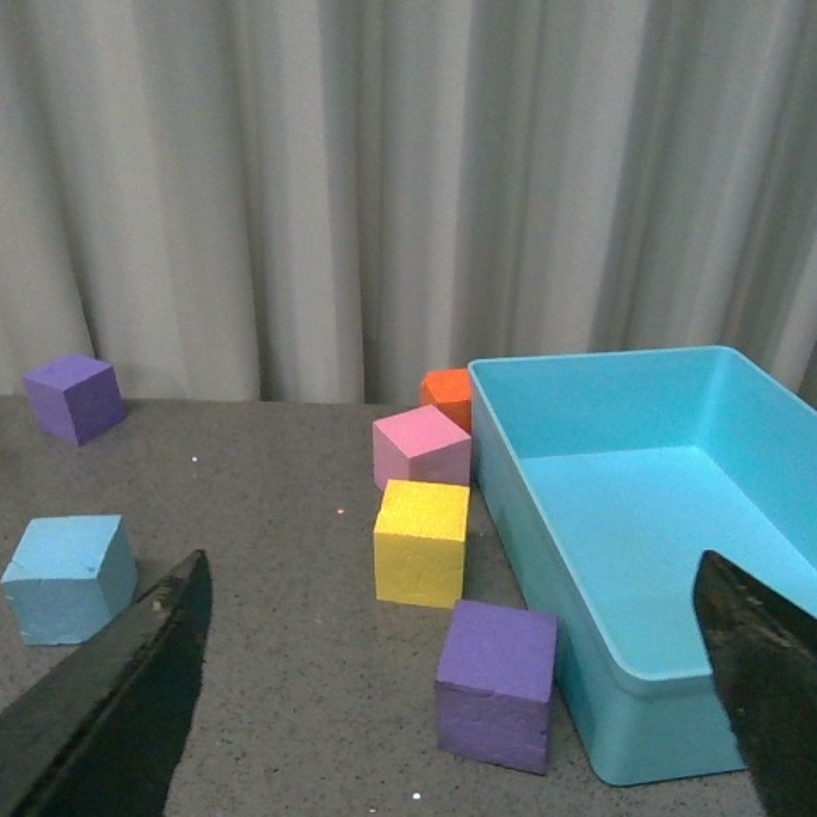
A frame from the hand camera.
Lining up the fingers on the free block located at (x=70, y=574) means moving them 201 millimetres left and 221 millimetres down.
The photo places the free block located at (x=70, y=574) at a depth of 413 millimetres.
